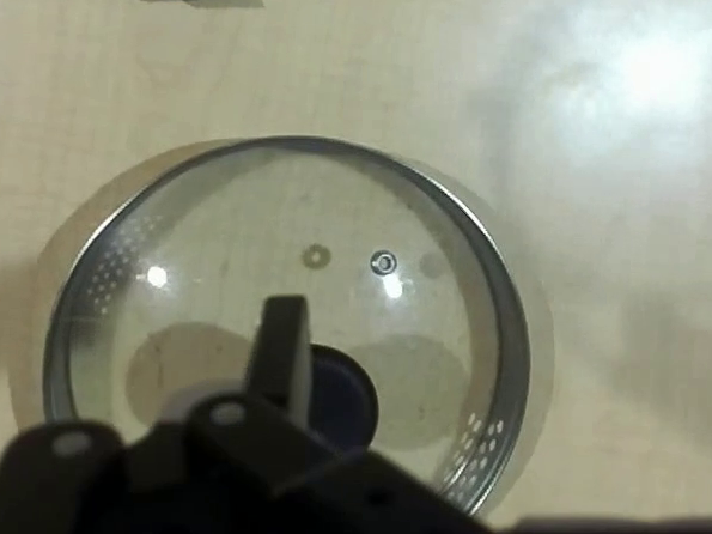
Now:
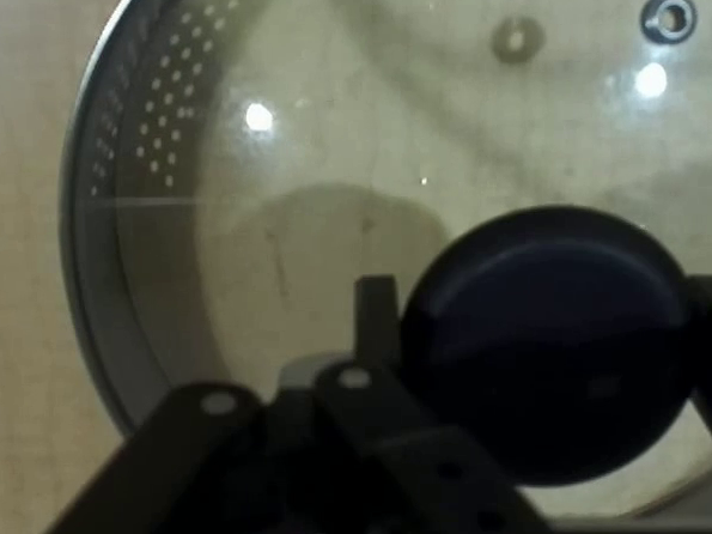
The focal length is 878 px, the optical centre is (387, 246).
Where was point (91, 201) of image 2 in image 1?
[64, 317]
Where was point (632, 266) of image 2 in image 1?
[346, 378]
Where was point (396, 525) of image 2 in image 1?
on the gripper
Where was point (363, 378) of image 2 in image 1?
on the gripper
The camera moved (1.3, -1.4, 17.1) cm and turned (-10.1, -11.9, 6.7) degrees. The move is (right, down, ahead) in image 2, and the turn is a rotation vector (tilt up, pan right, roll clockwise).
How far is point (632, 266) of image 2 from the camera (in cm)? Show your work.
In image 1: (346, 378)
Lens distortion: small
With the camera's turn undone = (346, 378) rotated by (10.1, 11.9, -6.7) degrees = (536, 216)
Parallax in x = 536 − 632 = -96 px
Pixels from centre = 536 − 387 = 149 px
Depth = (focal length × move right − pixels from centre × move ahead) / parallax = (878 × 1.3 − 149 × 17.1) / (-96) = (1141.4 − 2547.9) / (-96) = -1406.5 / (-96) = 14.7 cm
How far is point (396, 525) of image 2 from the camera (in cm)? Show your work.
In image 1: it moves with the camera, so can't triangulate
Depth ≈ 9.6 cm
